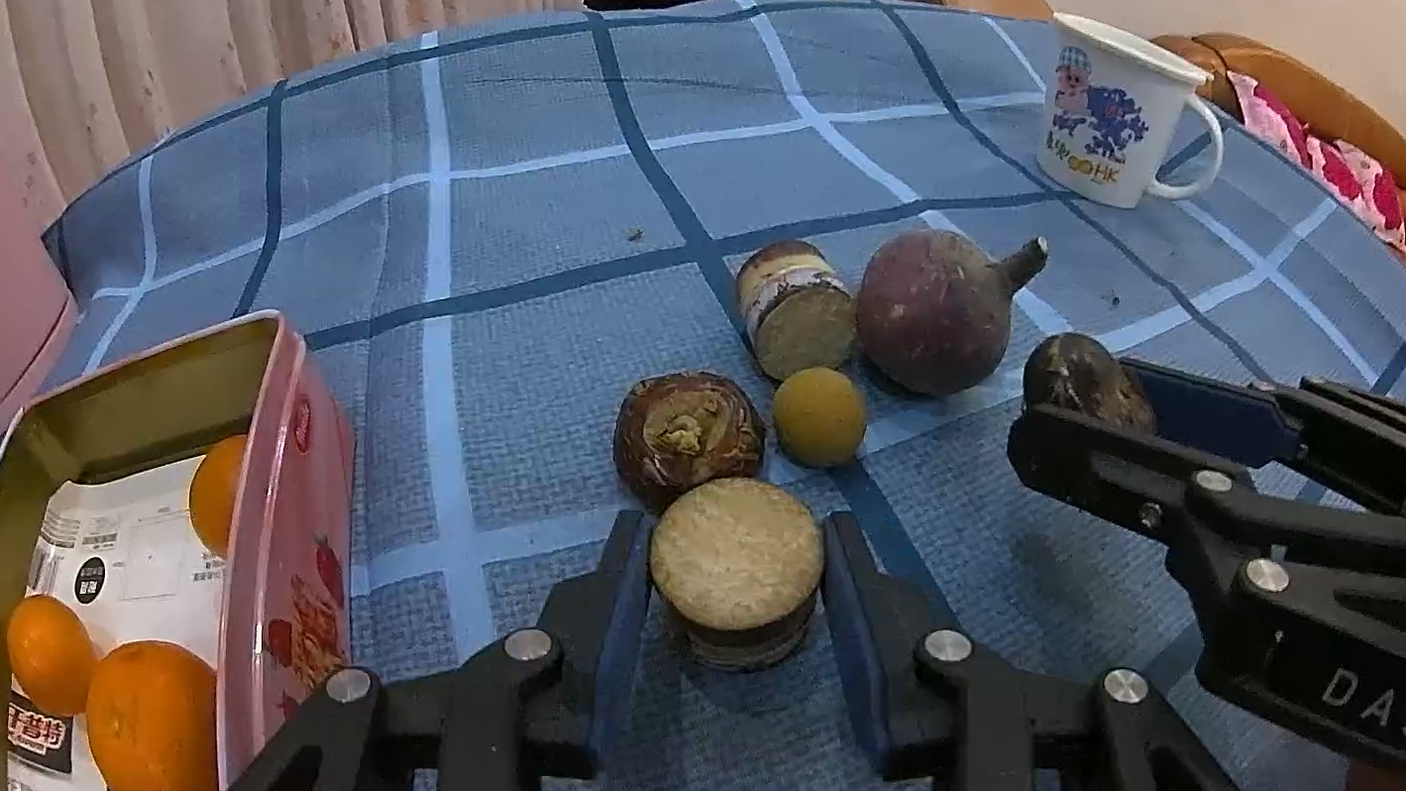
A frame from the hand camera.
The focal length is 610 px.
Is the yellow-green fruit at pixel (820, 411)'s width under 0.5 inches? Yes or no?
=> No.
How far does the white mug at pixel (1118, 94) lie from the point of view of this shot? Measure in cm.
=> 25.0
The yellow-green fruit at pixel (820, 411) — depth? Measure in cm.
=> 15.5
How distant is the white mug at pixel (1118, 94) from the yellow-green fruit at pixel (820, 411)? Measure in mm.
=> 258
